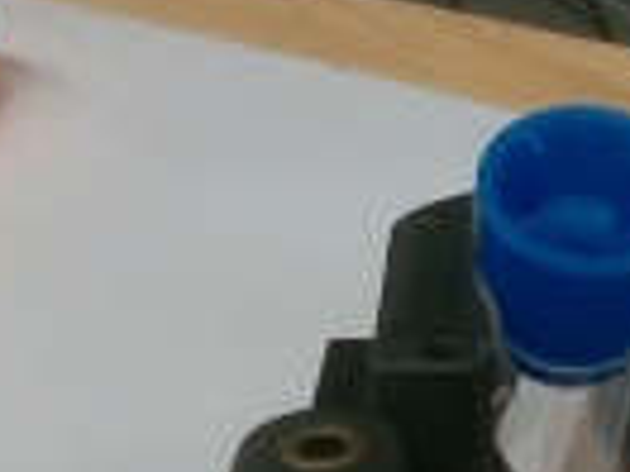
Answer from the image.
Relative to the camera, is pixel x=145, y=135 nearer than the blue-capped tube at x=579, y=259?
No
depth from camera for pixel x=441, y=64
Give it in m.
Approximately 0.50 metres.
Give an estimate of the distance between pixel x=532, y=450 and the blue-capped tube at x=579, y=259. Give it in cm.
My estimate is 2 centimetres.
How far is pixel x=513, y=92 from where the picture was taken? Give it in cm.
The camera is 47 centimetres from pixel x=513, y=92.
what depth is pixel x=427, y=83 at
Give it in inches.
Roughly 19 inches from the viewpoint.
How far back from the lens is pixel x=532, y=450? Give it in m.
Pixel x=532, y=450 sits about 0.09 metres away.
